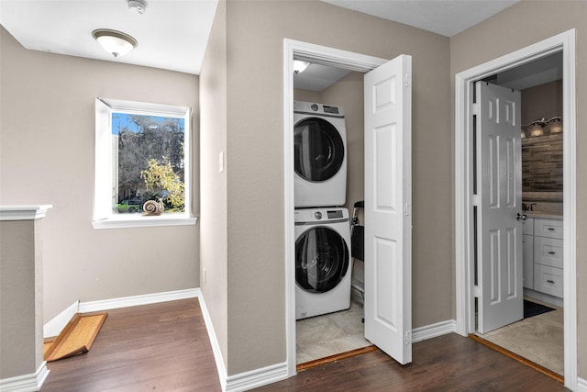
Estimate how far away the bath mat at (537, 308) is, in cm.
289.5
